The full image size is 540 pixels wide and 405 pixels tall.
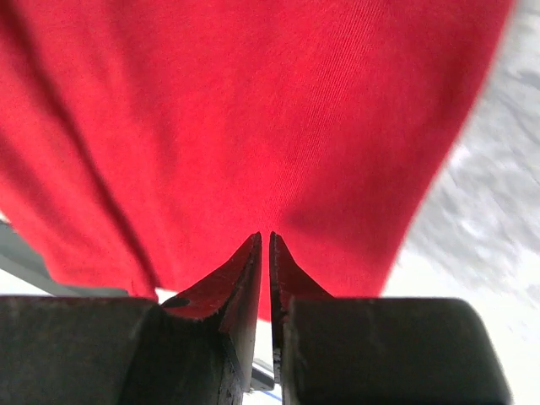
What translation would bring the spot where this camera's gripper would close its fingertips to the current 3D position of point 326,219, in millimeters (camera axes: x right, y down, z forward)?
(29, -9, 9)

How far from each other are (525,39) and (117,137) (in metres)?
0.16

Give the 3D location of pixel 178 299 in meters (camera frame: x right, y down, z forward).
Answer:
(-0.023, 0.023, 0.077)

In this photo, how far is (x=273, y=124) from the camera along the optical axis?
0.428 ft

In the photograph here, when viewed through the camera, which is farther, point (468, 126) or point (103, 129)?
point (103, 129)

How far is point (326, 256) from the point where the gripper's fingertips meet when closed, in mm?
43

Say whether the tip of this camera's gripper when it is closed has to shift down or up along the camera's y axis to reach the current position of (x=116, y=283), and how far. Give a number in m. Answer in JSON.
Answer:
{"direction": "down", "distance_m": 0.049}

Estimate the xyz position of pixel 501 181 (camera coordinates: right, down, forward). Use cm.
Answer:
(8.6, -0.7, 12.5)

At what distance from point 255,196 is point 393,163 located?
0.210 ft

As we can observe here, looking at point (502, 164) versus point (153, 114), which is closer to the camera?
point (502, 164)

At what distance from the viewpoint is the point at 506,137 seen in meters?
0.11

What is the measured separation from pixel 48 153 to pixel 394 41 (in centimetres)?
17.3

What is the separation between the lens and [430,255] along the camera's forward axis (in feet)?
0.54

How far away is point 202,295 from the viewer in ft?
0.26

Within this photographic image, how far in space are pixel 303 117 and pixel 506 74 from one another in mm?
65

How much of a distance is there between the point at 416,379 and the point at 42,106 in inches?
7.18

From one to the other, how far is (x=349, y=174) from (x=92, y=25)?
4.50 inches

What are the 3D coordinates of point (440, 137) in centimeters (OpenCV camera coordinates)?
(5.9, -2.3, 11.9)

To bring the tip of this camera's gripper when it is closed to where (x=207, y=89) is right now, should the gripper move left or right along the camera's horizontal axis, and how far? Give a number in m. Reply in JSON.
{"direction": "left", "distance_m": 0.022}

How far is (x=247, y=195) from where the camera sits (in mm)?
160

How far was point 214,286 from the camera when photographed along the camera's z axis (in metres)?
0.09

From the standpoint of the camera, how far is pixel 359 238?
16.3 cm

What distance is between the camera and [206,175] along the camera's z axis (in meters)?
0.16

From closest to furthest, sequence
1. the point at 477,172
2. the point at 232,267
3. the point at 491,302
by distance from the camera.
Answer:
1. the point at 232,267
2. the point at 477,172
3. the point at 491,302

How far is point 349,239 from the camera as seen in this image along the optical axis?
164 mm

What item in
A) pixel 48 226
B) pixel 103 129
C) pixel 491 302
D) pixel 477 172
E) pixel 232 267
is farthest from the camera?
pixel 48 226

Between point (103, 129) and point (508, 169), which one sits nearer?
point (508, 169)
